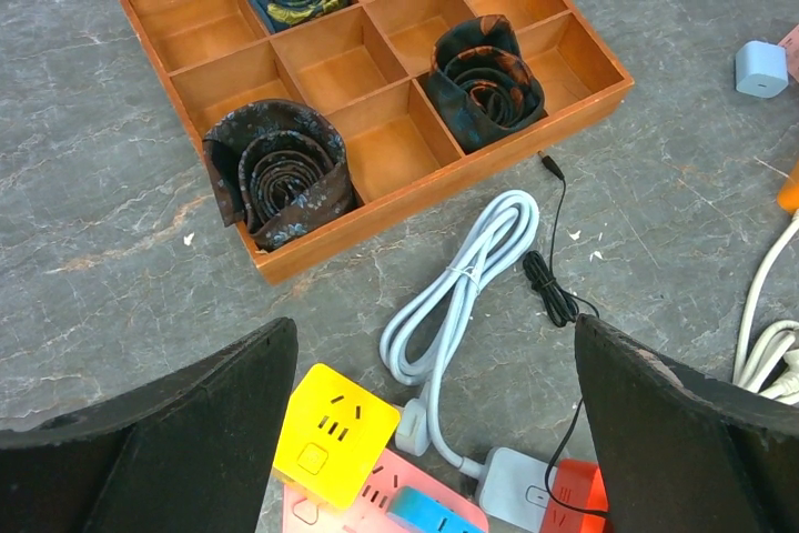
Operator: Looking at the image, how far left or right of the fingertips is the yellow socket cube at pixel x=340, y=424?
[A] left 53 mm
[B] right 53 mm
Robot: [A] left 53 mm
Operator: Which side of the fingers is the pink triangular power strip at pixel x=375, y=499 on, and how far over?
[A] right 39 mm
[B] left 39 mm
Robot: [B] left 39 mm
Operator: With 40 mm more along my pointing direction, would I still be short of the yellow socket cube at pixel x=340, y=424?
[A] No
[B] Yes
Robot: [A] No
